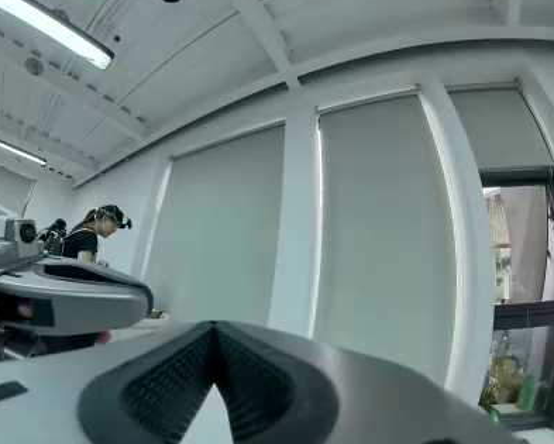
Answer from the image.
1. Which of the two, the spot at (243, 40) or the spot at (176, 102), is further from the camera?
The spot at (176, 102)
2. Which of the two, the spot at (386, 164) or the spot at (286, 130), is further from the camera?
The spot at (286, 130)
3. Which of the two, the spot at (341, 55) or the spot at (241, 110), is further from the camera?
The spot at (241, 110)
